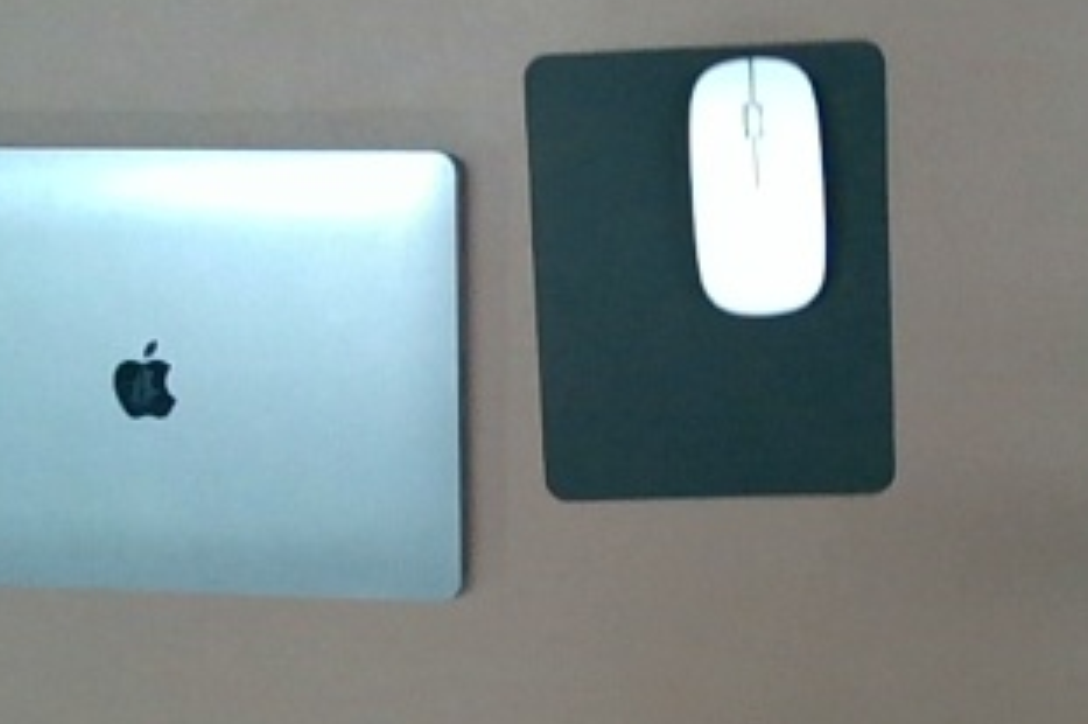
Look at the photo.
Measure the mouse for me, longest side.
Options: 8 inches | 5 inches | 3 inches
Answer:
5 inches
How wide is the mouse where the fingers would close on it? Roughly is fine.
Answer:
2 inches
Find the distance between the mouse and the camera.
Options: 50 inches | 103 inches | 24 inches | 215 inches
Answer:
24 inches
